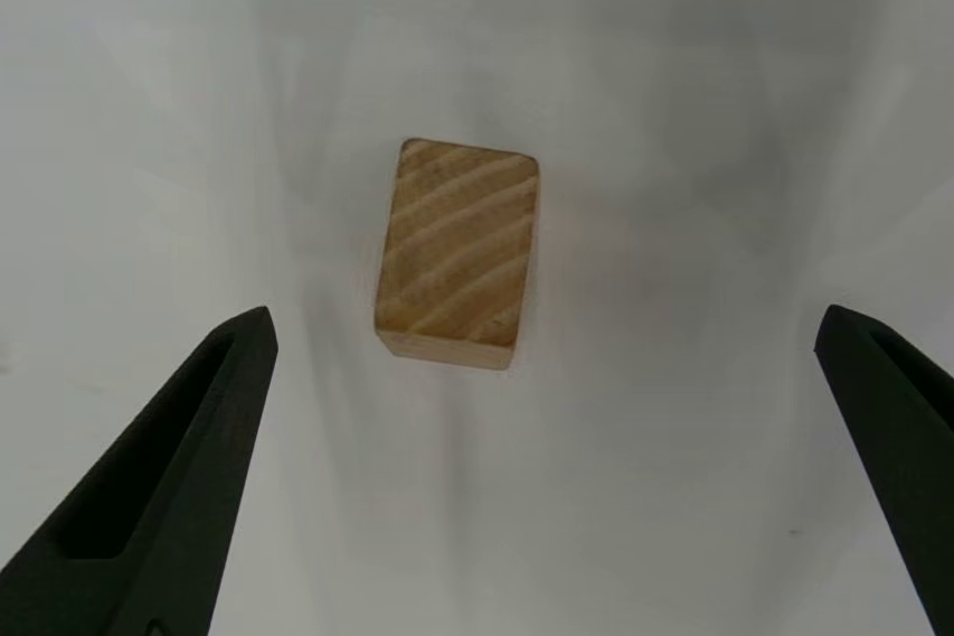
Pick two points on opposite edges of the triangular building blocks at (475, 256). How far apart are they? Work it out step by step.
Real size ~ 2.6 cm
Endpoints: (384, 243), (530, 265)
Size in the image = sqrt((530 - 384)**2 + (265 - 243)**2) = 148 px
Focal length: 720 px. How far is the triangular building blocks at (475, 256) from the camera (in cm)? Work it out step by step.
Depth = focal length * real size / size in the image = 720 * 2.6 / 148 = 12.6 cm
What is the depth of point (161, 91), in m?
0.127
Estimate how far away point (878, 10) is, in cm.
11.0
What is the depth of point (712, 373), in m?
0.153
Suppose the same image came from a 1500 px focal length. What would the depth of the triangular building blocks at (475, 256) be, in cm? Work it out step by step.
Depth = focal length * real size / size in the image = 1500 * 2.6 / 148 = 26.4 cm
